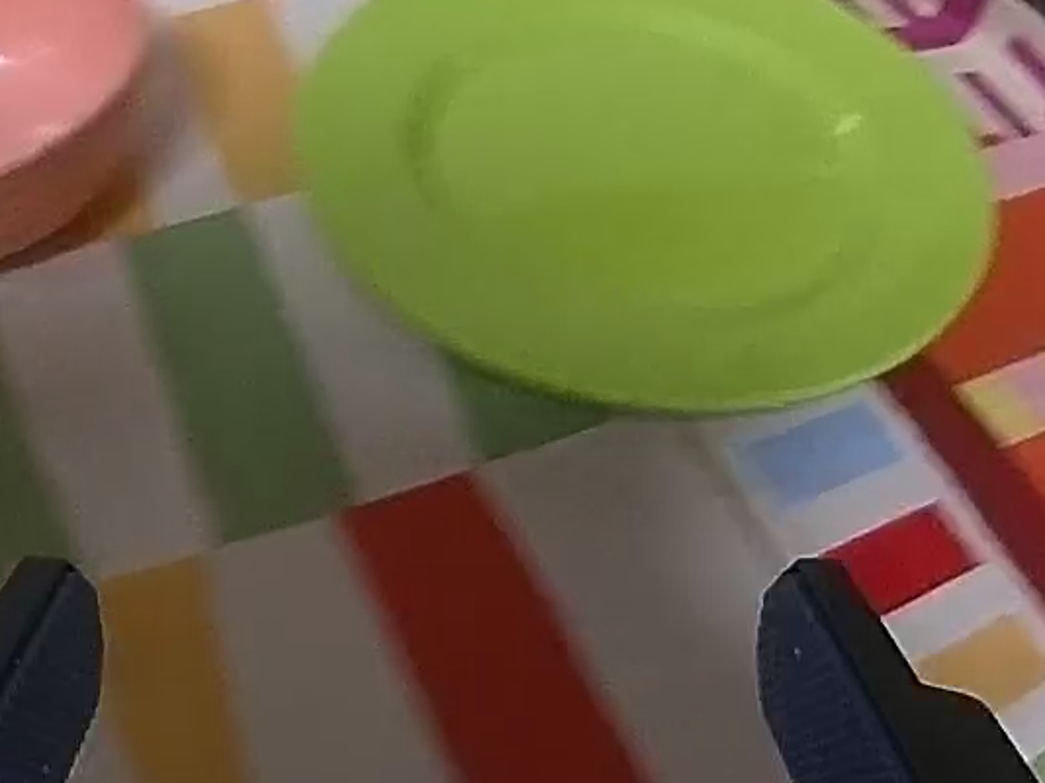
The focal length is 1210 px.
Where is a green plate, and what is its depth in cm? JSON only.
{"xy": [644, 177], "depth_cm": 37.7}
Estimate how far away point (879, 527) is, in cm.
28.6
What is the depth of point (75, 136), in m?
0.309
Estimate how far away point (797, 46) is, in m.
0.414
